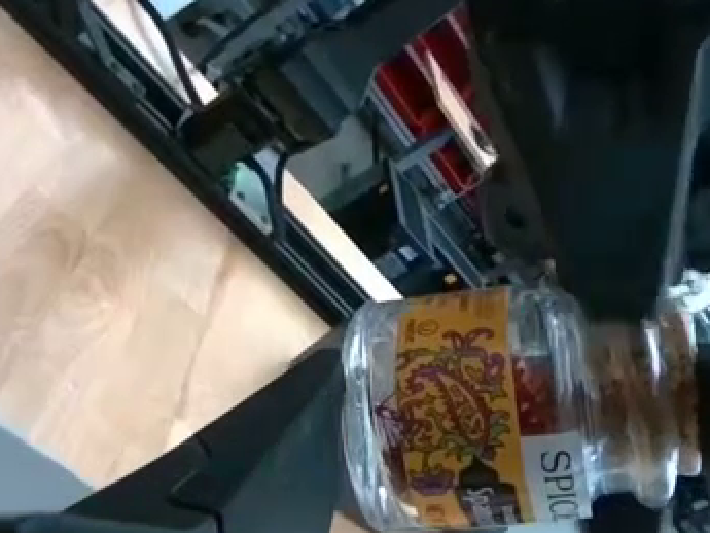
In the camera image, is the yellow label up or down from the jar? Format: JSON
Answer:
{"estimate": "down"}
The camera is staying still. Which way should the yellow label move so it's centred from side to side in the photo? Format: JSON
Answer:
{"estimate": "left"}
